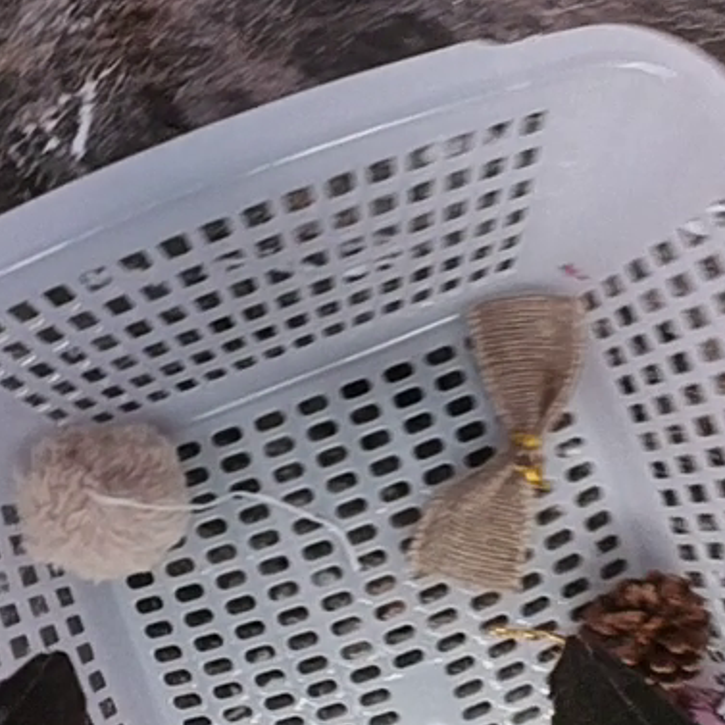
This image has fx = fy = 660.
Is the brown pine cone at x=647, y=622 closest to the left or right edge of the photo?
right

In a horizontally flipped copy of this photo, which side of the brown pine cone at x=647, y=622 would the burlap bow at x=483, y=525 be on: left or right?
right

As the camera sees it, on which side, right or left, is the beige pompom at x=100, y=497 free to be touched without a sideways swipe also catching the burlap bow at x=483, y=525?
left

